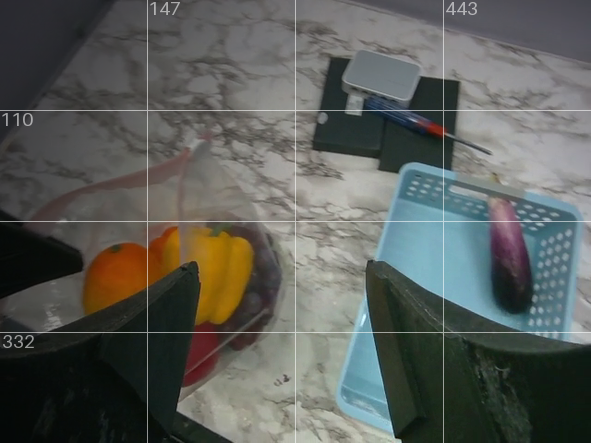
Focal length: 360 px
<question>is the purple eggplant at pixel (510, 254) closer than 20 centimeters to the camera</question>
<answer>nope</answer>
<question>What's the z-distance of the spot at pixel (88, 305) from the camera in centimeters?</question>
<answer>approx. 25.4 centimeters</answer>
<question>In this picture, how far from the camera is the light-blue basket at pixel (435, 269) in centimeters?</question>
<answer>approx. 48.0 centimeters</answer>
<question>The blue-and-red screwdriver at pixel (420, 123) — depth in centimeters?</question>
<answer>approx. 50.7 centimeters</answer>
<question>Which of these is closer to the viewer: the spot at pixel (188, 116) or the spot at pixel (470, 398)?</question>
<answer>the spot at pixel (470, 398)</answer>
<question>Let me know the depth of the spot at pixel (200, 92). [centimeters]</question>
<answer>approx. 60.8 centimeters</answer>
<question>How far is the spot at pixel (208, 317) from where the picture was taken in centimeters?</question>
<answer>approx. 31.6 centimeters</answer>
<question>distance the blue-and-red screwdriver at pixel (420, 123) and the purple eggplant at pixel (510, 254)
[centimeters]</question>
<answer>approx. 21.2 centimeters</answer>
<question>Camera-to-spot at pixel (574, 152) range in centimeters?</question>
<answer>approx. 52.0 centimeters</answer>
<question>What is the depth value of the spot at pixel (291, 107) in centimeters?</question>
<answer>approx. 58.4 centimeters</answer>
